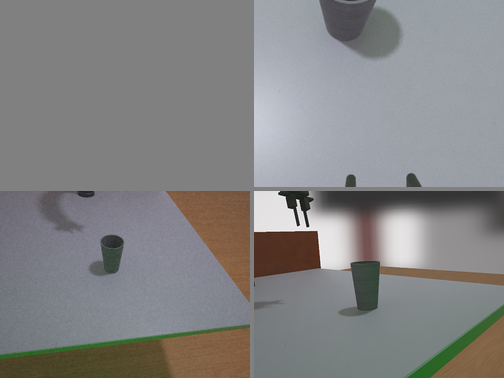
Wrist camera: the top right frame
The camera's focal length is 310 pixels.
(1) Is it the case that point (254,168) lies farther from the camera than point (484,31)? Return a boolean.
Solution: false
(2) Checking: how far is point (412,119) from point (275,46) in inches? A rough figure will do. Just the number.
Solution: 8
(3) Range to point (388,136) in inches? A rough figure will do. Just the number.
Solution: 15
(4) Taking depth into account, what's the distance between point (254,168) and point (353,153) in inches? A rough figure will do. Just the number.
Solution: 4
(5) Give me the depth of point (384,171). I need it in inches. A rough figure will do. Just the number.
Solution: 14
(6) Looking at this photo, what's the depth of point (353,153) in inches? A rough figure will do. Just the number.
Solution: 14
